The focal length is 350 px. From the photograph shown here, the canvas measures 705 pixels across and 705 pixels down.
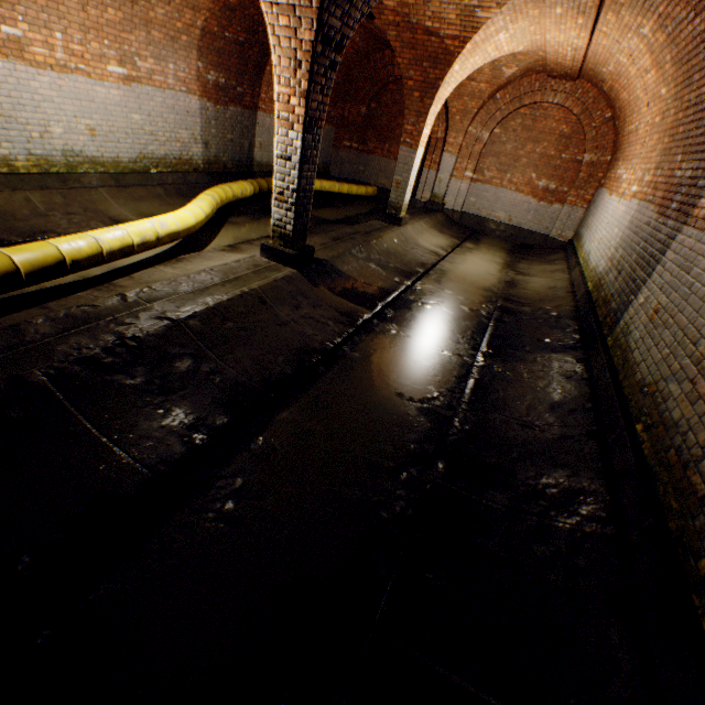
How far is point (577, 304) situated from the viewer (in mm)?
6742

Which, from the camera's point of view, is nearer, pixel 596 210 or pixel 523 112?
pixel 596 210

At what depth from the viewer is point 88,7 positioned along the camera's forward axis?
5.95m

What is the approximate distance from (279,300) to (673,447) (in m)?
4.28

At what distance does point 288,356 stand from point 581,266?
802 centimetres

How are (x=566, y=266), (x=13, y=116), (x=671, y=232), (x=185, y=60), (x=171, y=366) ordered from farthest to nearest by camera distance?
(x=566, y=266) > (x=185, y=60) > (x=13, y=116) > (x=671, y=232) > (x=171, y=366)

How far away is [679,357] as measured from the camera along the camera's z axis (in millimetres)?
2996

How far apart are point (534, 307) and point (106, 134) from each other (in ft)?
30.1

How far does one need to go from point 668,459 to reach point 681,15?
18.3ft

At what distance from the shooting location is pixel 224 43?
8.23 meters

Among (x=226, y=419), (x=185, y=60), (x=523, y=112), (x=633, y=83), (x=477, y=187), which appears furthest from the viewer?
(x=477, y=187)

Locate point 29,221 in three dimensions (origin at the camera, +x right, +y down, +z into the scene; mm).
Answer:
(-5299, -2139, 5777)

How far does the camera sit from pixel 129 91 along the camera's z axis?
23.2 feet

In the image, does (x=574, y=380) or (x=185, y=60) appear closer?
(x=574, y=380)

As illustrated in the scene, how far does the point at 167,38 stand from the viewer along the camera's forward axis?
7.21 metres

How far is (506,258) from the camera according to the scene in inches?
428

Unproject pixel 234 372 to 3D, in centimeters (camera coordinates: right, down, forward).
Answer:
(-122, 21, 362)

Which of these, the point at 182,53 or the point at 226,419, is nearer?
the point at 226,419

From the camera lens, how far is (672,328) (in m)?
3.29

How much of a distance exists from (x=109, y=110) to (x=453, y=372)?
8206 millimetres

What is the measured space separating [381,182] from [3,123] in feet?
38.3

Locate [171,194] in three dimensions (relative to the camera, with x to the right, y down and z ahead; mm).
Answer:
(-4265, -3721, 8297)

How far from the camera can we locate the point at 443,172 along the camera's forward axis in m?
12.6
